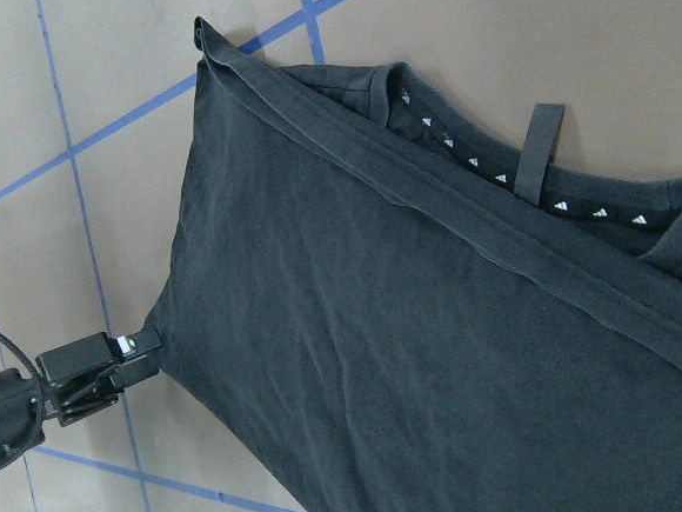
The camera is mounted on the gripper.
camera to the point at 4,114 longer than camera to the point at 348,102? yes
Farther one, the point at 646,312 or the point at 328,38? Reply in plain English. I'd go with the point at 328,38.
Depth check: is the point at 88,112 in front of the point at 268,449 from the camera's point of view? no
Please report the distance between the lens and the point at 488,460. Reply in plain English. Maybe 34.1 centimetres.
